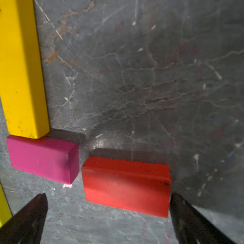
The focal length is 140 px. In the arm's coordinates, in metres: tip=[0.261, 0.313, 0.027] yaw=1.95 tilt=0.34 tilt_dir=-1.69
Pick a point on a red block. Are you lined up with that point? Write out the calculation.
Red block: at (126, 185)
Spot straight below the gripper: (114, 198)
Offset right in the image ≈ 0.009 m
Offset up in the image ≈ 0.012 m
Image right, in the arm's axes = (cos(yaw), sin(yaw)) = (cos(1.95), sin(1.95)) = (-0.370, 0.929)
Image up, in the arm's axes = (-sin(yaw), cos(yaw)) = (-0.929, -0.370)
Move = offset right × image right + offset up × image up = 0.009 × (-0.370, 0.929) + 0.012 × (-0.929, -0.370) = (-0.014, 0.004) m
Goal = tip + move = (0.261, 0.313) + (-0.014, 0.004) = (0.247, 0.317) m
Distance to move = √((-0.014)² + 0.004²) = 0.015 m
Lined up (within 0.02 m)? 0.015 < 0.02, so yes
